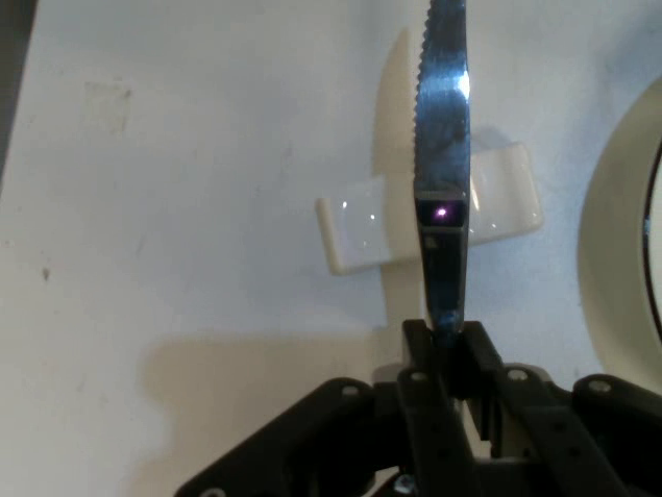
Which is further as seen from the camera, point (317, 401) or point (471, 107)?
point (471, 107)

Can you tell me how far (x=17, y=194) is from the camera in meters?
0.253

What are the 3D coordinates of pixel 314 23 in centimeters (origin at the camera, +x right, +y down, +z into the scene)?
(-0.7, -8.8, 24.8)

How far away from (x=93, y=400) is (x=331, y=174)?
0.126m

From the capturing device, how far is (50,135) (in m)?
0.254

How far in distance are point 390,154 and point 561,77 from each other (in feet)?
0.227

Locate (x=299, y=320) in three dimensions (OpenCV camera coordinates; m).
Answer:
(-0.012, 0.027, 0.240)

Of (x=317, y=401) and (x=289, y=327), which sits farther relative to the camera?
(x=289, y=327)

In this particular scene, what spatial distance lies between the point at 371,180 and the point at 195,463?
4.93 inches

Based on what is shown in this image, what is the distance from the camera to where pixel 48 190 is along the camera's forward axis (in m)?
0.252

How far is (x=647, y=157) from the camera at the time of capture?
0.232 metres

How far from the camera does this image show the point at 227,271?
0.800ft

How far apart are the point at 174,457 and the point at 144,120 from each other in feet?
0.432

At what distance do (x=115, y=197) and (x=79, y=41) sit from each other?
66 mm

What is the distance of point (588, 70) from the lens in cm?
23.6

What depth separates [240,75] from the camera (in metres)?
0.249

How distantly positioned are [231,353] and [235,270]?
32 mm

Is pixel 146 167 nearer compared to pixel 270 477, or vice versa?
pixel 270 477

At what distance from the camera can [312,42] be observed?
0.812 feet

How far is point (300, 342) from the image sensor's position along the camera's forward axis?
9.42 inches

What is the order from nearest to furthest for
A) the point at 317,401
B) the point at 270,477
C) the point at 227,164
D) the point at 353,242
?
the point at 270,477
the point at 317,401
the point at 353,242
the point at 227,164

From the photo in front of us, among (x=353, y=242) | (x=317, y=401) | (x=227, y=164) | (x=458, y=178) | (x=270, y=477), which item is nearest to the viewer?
(x=270, y=477)

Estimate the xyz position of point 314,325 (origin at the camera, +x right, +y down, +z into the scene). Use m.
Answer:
(-0.006, 0.029, 0.239)
